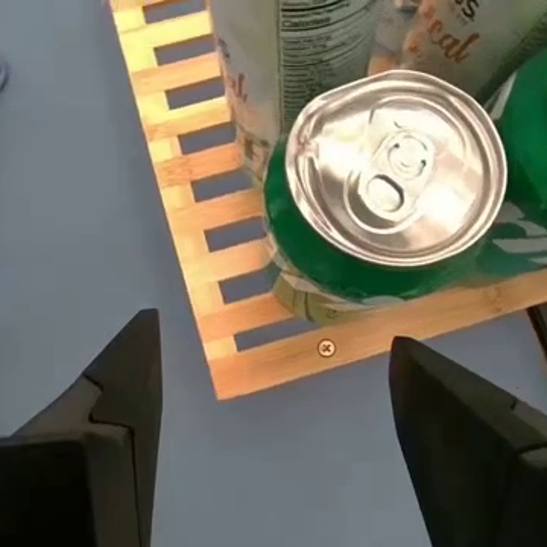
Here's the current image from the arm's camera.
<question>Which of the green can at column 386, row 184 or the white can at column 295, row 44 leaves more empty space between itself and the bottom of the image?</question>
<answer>The white can.</answer>
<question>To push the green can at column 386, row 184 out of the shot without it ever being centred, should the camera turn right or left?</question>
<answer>Left.</answer>
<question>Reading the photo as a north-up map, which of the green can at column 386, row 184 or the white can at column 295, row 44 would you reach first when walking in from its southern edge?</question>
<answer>The green can.</answer>
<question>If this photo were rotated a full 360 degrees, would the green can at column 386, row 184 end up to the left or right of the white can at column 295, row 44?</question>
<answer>Right.</answer>
